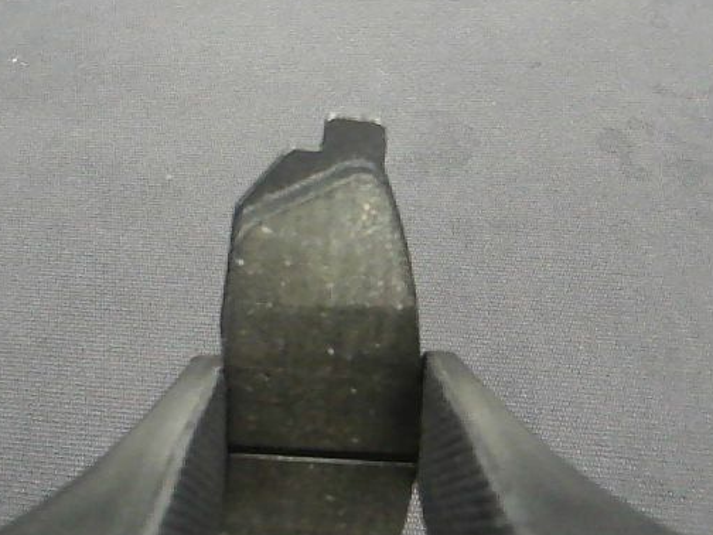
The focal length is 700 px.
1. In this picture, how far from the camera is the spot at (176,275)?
Roughly 38 cm.
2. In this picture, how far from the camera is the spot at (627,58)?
Roughly 47 cm.
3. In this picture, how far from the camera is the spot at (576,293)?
Roughly 37 cm.
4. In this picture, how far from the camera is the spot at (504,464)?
Roughly 9 cm.
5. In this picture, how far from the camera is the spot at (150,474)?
Roughly 8 cm.
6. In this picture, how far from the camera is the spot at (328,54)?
Roughly 49 cm.
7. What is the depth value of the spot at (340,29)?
I'd say 50 cm.
